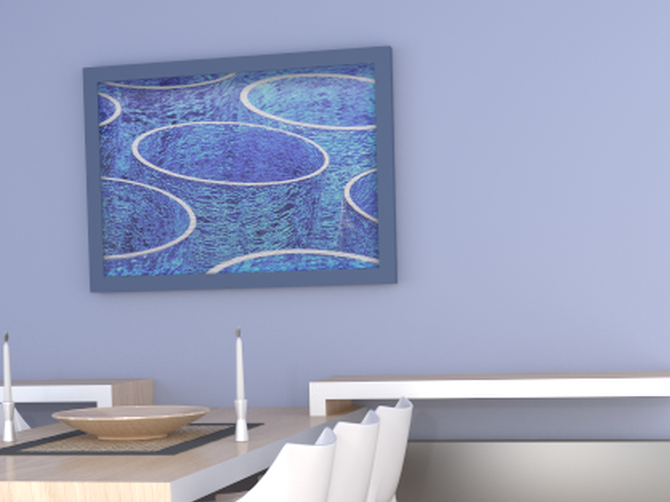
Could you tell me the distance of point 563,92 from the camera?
5.42m

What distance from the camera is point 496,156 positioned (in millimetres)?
5467

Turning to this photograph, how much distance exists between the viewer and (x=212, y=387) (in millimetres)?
5682

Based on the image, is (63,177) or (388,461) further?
(63,177)

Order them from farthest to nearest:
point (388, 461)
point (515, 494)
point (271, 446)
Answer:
1. point (515, 494)
2. point (388, 461)
3. point (271, 446)

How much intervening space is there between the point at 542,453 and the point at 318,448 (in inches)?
80.2

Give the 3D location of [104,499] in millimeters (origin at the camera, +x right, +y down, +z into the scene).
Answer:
(-541, 584, 3294)

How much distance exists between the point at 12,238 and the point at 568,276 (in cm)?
228

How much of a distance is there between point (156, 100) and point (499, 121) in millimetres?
1355

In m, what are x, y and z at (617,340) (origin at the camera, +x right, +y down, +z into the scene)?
(1.06, 0.34, 5.34)

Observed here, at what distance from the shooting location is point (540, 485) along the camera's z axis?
5306 mm

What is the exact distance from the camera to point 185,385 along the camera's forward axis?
225 inches

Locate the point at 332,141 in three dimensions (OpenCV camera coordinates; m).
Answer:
(-0.01, -0.42, 5.54)

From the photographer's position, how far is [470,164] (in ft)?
18.0

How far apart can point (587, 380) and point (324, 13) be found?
1.79 meters

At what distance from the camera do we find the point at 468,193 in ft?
18.0

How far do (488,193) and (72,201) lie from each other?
170 centimetres

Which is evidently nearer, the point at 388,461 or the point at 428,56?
the point at 388,461

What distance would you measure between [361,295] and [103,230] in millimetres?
1081

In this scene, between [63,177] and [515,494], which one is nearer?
[515,494]

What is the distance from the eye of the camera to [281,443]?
425cm

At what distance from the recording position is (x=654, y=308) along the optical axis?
209 inches

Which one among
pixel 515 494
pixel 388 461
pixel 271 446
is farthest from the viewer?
pixel 515 494
